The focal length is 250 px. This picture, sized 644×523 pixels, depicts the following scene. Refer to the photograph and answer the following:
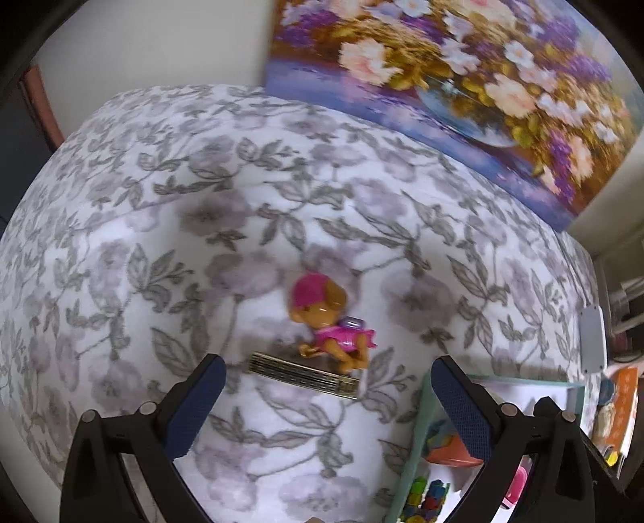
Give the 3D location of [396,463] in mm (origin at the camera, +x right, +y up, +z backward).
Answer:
(60, -153, -163)

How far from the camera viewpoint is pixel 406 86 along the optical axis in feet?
0.809

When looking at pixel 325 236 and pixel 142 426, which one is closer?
pixel 142 426

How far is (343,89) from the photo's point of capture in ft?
0.915

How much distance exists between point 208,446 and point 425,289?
23.4 centimetres

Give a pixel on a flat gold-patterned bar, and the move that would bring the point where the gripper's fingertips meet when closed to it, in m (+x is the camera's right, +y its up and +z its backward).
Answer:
[302, 375], offset (-0.016, -0.030, -0.033)

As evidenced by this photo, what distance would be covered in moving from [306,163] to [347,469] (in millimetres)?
306

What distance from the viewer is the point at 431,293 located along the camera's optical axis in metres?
0.218

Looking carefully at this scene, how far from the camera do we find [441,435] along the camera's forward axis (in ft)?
0.512

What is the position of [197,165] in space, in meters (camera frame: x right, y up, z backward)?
(-0.153, 0.139, -0.241)

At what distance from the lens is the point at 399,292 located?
0.215m

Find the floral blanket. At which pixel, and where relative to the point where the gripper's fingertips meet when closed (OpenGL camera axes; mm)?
[201, 225], offset (-120, 90, -84)

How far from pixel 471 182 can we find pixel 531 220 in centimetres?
13.9

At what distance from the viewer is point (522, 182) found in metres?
0.280

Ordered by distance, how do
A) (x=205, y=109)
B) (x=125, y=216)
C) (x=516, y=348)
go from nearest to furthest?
(x=125, y=216) < (x=516, y=348) < (x=205, y=109)

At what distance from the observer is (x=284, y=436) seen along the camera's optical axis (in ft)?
0.532

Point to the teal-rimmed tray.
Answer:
(419, 435)

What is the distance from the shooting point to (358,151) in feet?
0.908

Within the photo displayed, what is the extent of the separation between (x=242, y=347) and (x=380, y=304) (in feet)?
0.396

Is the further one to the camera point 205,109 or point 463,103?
point 205,109
